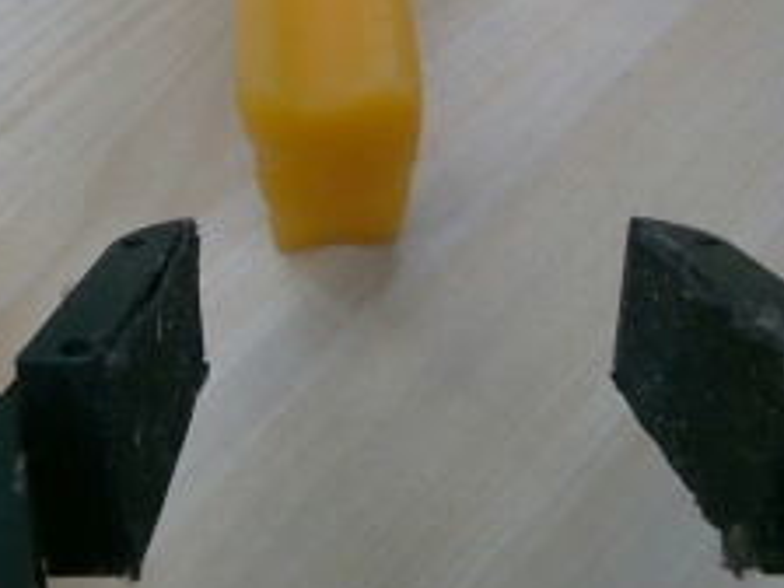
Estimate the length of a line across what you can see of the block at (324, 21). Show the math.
Real size ≈ 2.9 cm
Edge pixels: (234, 25), (412, 19)
Apparent size = √((412 - 234)² + (25 - 19)²) = 178 px
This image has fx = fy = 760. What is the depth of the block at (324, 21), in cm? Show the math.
Depth = focal length × real size / apparent size = 760 × 2.9 / 178 = 12.4 cm
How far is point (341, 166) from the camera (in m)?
0.13
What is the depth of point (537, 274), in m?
0.18
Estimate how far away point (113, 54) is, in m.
0.20
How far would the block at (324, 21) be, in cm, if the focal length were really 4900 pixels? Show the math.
Depth = focal length × real size / apparent size = 4900 × 2.9 / 178 = 79.8 cm
